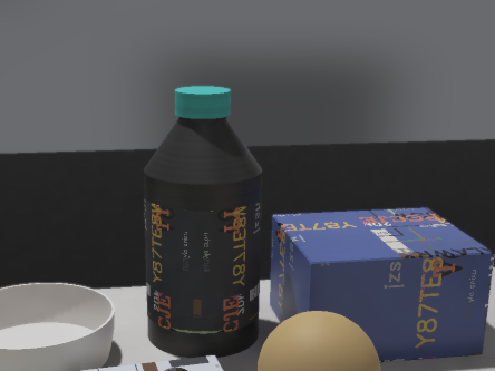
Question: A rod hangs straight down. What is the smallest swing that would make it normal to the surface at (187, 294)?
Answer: 90 degrees

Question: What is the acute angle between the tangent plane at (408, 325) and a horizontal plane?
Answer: 90 degrees

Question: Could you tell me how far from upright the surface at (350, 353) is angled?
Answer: 41 degrees

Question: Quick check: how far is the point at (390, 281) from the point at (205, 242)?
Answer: 101 mm

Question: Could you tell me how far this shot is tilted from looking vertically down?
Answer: 75 degrees

